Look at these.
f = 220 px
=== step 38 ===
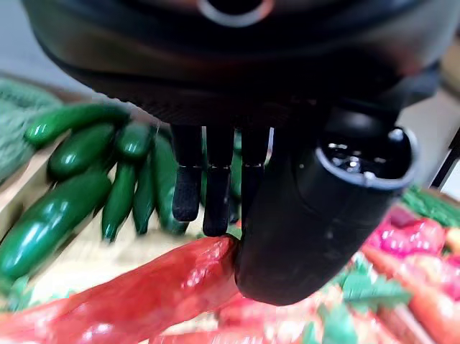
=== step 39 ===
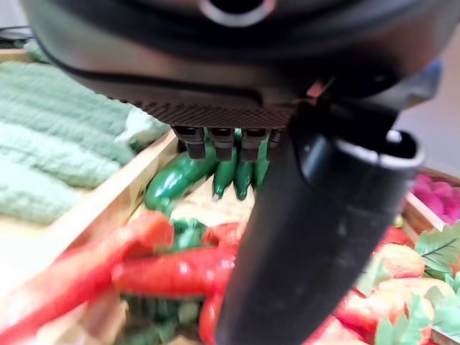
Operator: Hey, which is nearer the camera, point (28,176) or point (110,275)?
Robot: point (110,275)
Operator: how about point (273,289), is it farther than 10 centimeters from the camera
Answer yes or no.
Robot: No.
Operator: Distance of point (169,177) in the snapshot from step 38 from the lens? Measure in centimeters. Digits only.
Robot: 33.3
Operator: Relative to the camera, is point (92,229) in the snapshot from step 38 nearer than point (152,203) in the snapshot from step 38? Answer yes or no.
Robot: Yes.
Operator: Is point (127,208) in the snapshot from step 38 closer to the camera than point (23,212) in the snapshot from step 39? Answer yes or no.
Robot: No.
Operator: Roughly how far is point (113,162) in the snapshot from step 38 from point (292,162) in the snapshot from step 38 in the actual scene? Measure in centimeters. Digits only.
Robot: 34.7
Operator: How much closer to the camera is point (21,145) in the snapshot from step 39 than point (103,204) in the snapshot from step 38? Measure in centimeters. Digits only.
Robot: 6.8
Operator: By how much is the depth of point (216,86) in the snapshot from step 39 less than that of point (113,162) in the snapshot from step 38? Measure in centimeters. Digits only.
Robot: 27.9
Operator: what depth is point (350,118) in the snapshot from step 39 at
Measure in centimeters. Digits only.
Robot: 4.9
